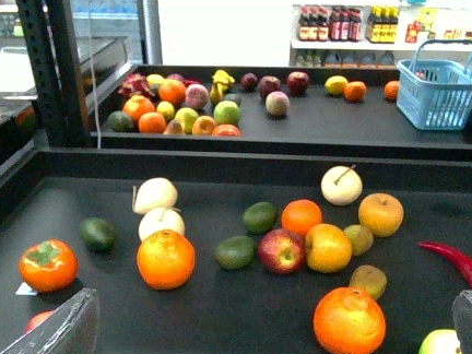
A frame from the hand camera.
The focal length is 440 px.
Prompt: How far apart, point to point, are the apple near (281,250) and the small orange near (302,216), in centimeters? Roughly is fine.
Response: 10 cm

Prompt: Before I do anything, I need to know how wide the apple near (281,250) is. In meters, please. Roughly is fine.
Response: 0.08 m

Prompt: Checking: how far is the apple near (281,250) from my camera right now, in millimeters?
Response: 743 mm

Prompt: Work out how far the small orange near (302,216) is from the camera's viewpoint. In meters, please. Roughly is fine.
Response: 0.82 m

